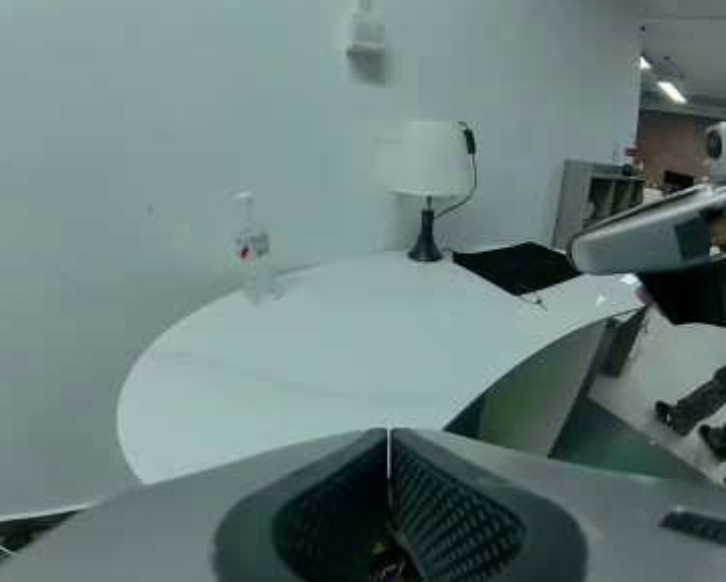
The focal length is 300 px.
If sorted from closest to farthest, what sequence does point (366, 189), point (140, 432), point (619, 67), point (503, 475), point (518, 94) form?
point (503, 475) < point (140, 432) < point (366, 189) < point (518, 94) < point (619, 67)

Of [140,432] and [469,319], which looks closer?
[140,432]

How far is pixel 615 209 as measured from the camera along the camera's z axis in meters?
1.329

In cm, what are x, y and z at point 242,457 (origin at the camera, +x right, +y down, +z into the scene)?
(-14.0, 19.1, 32.0)

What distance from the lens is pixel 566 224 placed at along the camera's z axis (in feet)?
4.027

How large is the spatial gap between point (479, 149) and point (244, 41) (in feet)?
2.460

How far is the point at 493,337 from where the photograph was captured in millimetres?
497

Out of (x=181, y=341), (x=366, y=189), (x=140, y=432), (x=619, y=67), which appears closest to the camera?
(x=140, y=432)

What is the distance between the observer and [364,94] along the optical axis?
69.0 centimetres

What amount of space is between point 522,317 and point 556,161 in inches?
38.75

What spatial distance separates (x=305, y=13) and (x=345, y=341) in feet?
2.395

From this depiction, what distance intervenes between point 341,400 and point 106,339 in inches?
25.36

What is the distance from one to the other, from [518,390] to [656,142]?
489.3 cm

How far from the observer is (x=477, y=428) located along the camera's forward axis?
1.058 metres

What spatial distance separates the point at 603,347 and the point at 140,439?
1.675 m

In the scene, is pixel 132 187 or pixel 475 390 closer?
pixel 475 390

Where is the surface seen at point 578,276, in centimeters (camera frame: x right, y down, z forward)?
(56.6, -3.5, 69.4)

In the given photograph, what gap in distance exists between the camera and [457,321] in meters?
0.548

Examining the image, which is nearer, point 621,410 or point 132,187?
point 132,187

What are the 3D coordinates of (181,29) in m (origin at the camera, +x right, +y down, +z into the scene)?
(-0.386, -0.535, 0.468)

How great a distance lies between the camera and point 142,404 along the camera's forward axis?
1.269 feet

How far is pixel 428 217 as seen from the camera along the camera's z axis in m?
0.798

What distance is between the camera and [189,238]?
0.650 metres
